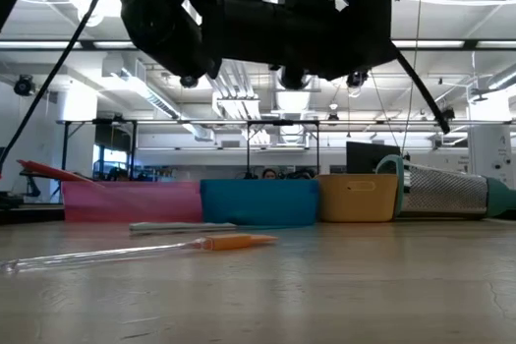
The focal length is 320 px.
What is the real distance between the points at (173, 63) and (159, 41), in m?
0.032
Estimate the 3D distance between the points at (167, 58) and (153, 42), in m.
0.021
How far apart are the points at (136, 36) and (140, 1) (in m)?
0.034
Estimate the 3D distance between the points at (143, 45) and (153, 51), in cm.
1.1
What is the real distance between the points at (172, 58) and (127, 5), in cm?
5.9
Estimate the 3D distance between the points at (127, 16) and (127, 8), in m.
0.008
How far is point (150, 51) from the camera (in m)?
0.300
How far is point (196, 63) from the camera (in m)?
0.335
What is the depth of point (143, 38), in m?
0.289
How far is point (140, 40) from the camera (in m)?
0.290
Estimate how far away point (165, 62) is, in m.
0.323
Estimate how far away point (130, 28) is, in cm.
29.4
